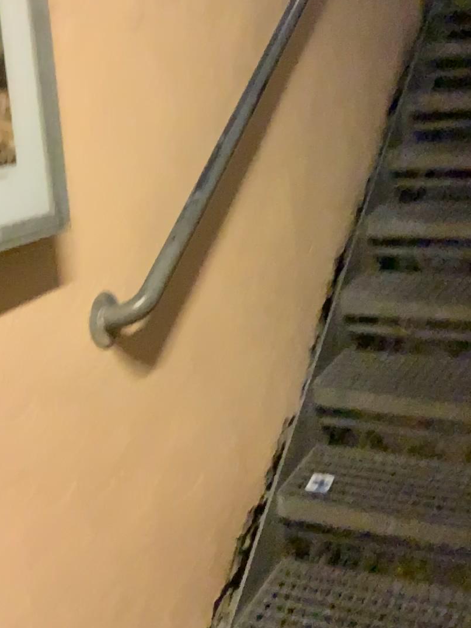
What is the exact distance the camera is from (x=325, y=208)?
262cm

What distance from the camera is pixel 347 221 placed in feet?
9.14

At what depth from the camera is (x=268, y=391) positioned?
2325 mm

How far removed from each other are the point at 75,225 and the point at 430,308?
51.4 inches

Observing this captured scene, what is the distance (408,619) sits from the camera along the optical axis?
202 centimetres

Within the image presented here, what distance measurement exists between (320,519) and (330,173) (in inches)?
39.7

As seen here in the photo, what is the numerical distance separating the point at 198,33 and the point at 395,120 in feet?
4.55

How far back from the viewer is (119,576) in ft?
5.71

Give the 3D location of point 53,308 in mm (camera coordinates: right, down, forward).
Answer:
(-296, -9, 1512)

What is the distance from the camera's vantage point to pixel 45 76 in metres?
1.34

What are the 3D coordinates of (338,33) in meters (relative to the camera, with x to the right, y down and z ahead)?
(0.30, -0.83, 2.68)

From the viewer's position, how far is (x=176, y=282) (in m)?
1.85

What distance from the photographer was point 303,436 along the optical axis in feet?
7.78

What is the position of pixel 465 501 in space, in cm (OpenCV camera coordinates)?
(52, 42, 216)

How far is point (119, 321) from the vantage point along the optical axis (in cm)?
166
